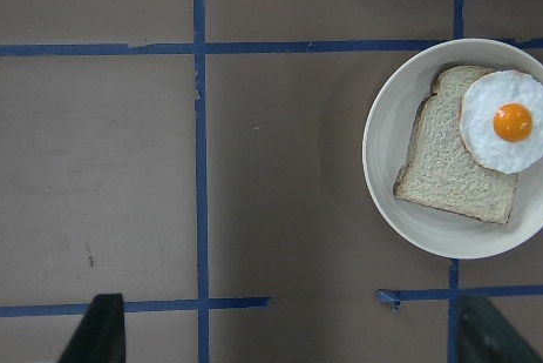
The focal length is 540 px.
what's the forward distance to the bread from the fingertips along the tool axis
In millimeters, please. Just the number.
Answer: 328
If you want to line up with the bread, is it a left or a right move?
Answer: right
